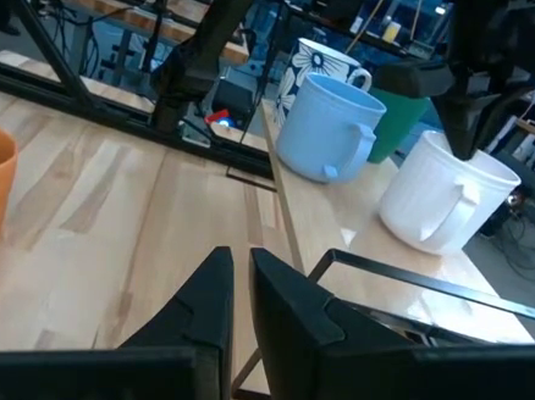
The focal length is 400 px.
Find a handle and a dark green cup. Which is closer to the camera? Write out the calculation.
Handle: pixel (435, 238), depth ≈ 35.2 cm
Dark green cup: pixel (391, 134), depth ≈ 50.2 cm
Compare the depths: 35.2 < 50.2
Closer to the camera: handle
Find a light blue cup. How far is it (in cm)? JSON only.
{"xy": [326, 140], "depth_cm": 37.5}
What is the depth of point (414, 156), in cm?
37.0
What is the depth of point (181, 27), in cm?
159.0
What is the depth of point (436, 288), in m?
0.255
